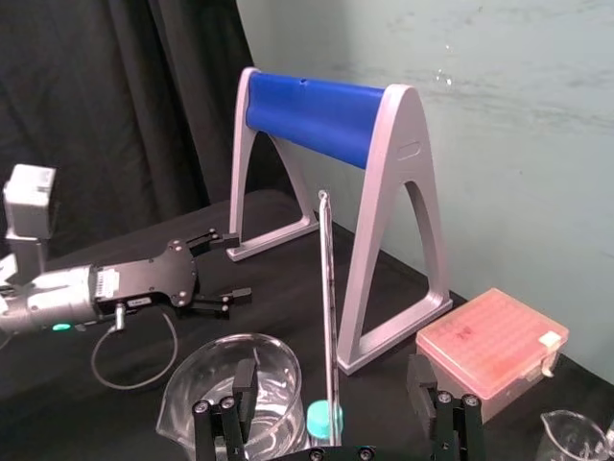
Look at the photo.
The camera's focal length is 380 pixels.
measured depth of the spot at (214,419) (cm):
14
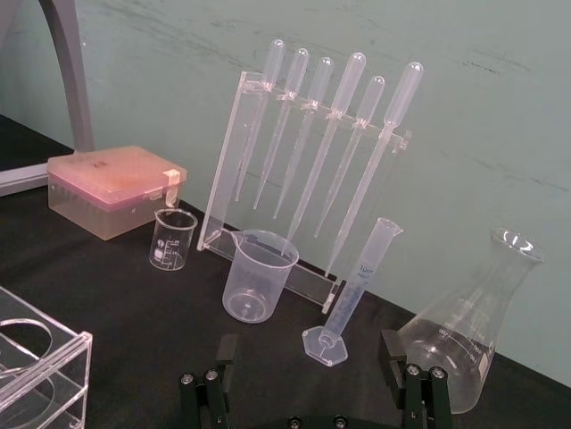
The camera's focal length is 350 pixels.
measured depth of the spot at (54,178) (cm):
34
